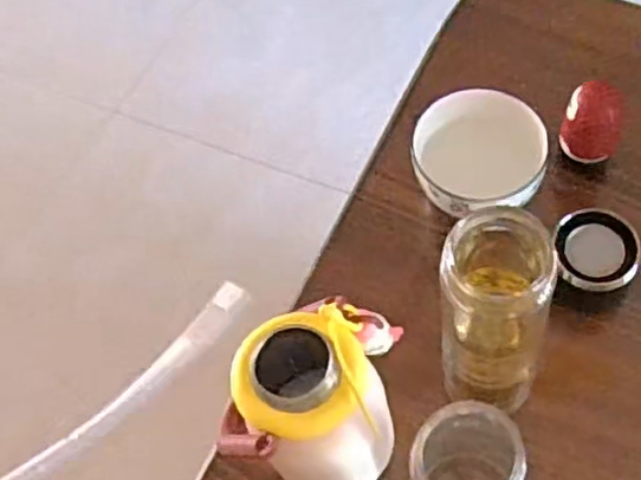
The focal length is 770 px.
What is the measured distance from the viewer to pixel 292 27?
6.907 feet

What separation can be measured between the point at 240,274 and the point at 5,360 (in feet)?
1.460

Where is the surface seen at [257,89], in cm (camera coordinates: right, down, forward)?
(-12.8, -33.7, 187.4)

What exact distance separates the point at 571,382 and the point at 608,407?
0.035 metres

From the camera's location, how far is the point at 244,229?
1518 millimetres

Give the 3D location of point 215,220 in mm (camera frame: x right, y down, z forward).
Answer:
(-184, -32, 1537)

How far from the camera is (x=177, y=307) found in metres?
1.517

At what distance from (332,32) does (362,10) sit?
0.420 ft

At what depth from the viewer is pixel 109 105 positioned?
1.981m

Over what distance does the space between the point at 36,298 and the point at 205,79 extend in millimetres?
683

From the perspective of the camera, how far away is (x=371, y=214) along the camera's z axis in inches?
27.97

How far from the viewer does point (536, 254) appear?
43.8 centimetres

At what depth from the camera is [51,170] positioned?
5.860 ft

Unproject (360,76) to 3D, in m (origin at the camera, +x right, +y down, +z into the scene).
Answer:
(0.099, -0.363, 1.799)

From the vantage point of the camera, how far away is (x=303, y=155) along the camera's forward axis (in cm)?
158.6

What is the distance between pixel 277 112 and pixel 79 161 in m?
0.421

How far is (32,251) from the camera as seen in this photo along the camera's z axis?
159.7cm
